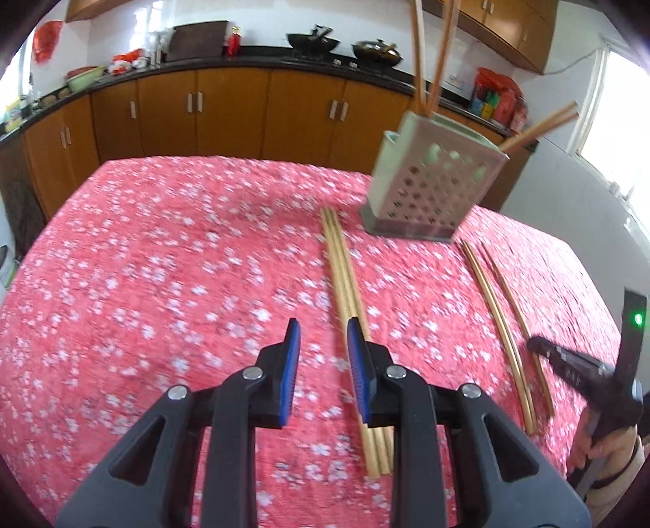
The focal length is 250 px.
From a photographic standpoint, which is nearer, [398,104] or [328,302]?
[328,302]

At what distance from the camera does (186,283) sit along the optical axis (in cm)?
18.6

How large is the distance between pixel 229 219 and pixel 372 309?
0.561 ft

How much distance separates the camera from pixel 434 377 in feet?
0.57

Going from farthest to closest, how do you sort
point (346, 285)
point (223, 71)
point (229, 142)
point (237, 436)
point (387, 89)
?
point (229, 142) → point (387, 89) → point (223, 71) → point (346, 285) → point (237, 436)

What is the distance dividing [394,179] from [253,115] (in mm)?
1204

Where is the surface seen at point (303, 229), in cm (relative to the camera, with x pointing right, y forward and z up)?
(-2.2, 26.4, 3.8)

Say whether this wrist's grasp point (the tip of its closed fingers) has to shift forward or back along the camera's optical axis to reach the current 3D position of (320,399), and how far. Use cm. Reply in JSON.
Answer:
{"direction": "forward", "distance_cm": 1.9}

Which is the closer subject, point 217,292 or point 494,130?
point 217,292

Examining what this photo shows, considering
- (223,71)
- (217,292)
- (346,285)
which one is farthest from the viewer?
(223,71)

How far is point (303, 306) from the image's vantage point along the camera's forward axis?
0.20m

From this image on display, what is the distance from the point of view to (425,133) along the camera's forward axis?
18.5cm

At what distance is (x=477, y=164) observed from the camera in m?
0.21

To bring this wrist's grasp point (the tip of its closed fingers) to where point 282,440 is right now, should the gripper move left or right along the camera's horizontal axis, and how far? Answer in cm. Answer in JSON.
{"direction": "left", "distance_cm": 2.5}

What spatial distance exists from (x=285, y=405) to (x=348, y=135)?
1.42 metres

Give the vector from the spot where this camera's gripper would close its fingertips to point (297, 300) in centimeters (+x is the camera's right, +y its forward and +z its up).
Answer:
(-2.1, 7.0, 0.6)

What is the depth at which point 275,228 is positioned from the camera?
0.26 meters

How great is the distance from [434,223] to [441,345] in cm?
14.9

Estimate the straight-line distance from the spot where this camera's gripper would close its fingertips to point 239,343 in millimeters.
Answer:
72

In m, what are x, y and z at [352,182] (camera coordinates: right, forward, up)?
(0.042, 0.355, 0.122)

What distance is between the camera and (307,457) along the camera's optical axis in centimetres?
12.0

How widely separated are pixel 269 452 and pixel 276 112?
1362mm

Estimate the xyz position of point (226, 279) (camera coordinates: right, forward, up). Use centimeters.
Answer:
(-8.2, 19.9, -1.2)

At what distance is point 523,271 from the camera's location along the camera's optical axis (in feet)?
1.04

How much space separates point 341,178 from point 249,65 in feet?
3.53

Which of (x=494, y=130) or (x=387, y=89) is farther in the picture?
(x=494, y=130)

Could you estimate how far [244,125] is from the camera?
1.14 meters
